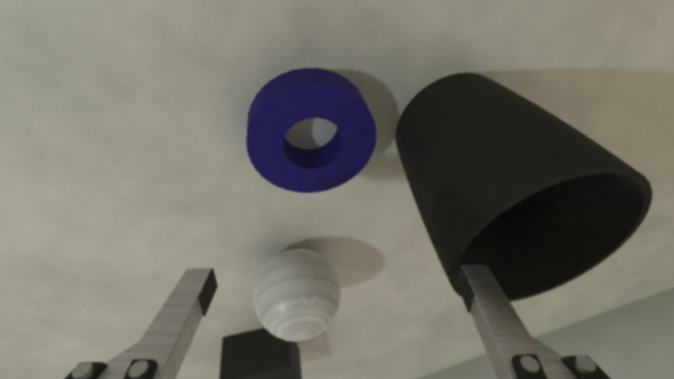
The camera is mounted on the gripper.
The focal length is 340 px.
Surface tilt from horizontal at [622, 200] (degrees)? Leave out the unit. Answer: 89
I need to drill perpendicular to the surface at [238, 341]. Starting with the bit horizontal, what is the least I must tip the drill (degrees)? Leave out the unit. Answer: 0
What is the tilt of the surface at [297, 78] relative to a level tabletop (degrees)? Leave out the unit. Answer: 90
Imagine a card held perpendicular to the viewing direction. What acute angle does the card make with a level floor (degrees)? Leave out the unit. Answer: 43
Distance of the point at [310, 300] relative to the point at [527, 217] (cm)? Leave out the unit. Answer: 13.8
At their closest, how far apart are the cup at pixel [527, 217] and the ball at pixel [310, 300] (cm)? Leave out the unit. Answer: 8.1
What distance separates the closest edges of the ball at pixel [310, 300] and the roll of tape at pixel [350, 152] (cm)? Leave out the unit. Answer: 5.5
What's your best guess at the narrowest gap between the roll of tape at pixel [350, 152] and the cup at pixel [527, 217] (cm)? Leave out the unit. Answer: 1.6
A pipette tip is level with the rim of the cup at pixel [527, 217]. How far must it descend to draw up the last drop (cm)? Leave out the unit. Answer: 9.2
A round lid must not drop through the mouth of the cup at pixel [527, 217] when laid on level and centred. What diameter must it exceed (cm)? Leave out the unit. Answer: 7.9
